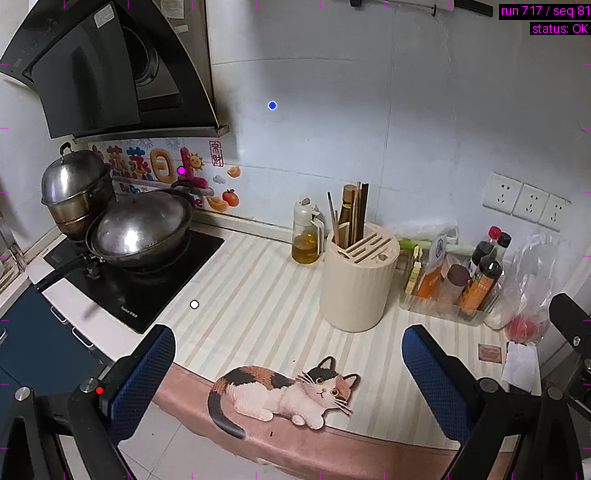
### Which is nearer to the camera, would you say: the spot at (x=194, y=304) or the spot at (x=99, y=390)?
spot at (x=99, y=390)

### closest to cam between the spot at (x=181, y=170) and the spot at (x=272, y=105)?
spot at (x=272, y=105)

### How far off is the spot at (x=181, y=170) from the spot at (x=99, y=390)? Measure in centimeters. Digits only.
87.5

